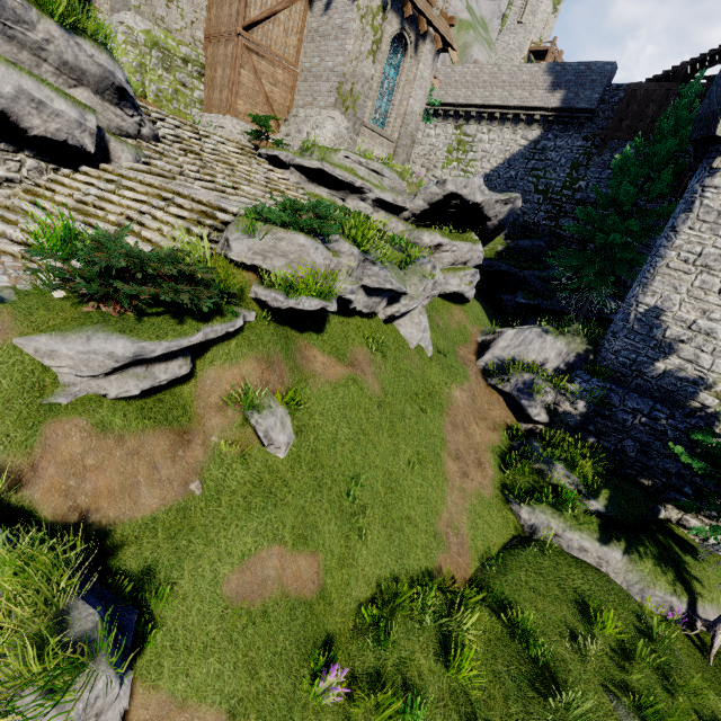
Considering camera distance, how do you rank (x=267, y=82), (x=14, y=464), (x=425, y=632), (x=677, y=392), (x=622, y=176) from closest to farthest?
(x=14, y=464) < (x=425, y=632) < (x=677, y=392) < (x=267, y=82) < (x=622, y=176)

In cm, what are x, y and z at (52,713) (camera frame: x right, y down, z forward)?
(-280, 321, 328)

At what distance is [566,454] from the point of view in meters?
11.6

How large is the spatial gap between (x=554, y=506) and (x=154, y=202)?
13.4m

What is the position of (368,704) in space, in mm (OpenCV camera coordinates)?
(142, 5777, 6051)

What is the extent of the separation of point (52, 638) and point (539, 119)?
32.6m

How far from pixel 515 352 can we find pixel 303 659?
12.5 metres

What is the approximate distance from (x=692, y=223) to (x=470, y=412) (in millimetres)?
8837

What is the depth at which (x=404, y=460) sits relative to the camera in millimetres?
9555

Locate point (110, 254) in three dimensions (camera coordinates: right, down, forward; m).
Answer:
(-3.76, -1.60, 5.43)

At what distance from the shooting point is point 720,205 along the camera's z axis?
10.6 m

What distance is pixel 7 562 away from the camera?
3.67 m

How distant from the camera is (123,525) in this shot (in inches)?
208

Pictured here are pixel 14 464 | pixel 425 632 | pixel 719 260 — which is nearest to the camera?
pixel 14 464

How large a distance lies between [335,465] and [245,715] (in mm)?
4107

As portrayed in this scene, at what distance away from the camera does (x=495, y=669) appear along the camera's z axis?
7.19 m

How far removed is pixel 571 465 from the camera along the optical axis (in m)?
11.4

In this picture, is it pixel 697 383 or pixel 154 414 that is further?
pixel 697 383

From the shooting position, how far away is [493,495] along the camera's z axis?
1100 cm

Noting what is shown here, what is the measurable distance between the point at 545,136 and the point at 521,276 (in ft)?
34.0

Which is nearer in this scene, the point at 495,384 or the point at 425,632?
the point at 425,632

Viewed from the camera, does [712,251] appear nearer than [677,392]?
Yes

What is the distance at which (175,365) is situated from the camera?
605 centimetres
